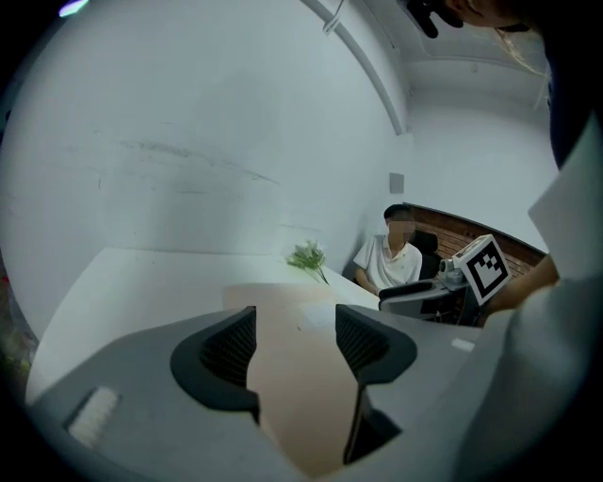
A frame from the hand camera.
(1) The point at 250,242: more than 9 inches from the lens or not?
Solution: yes
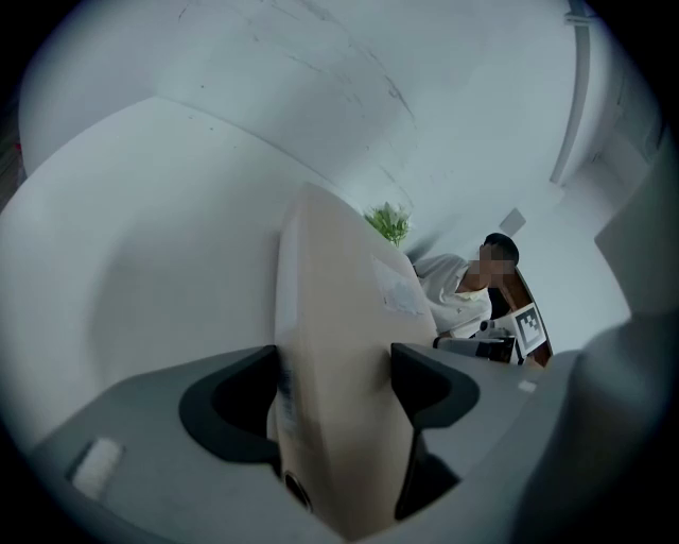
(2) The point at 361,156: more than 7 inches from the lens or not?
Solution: yes
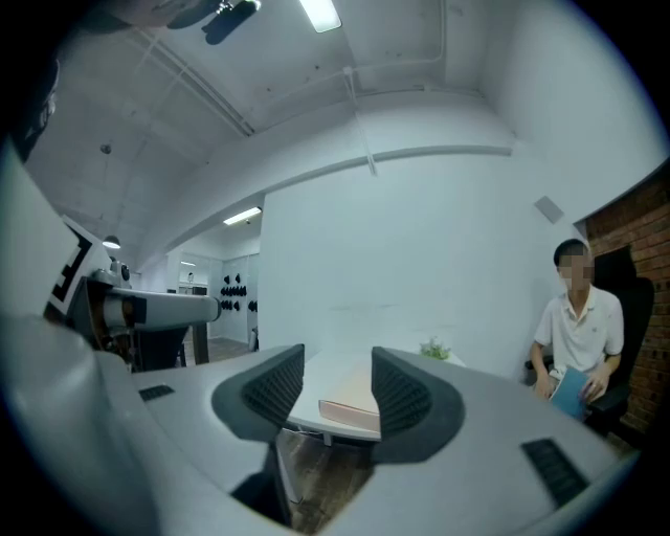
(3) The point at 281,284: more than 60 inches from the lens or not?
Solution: no
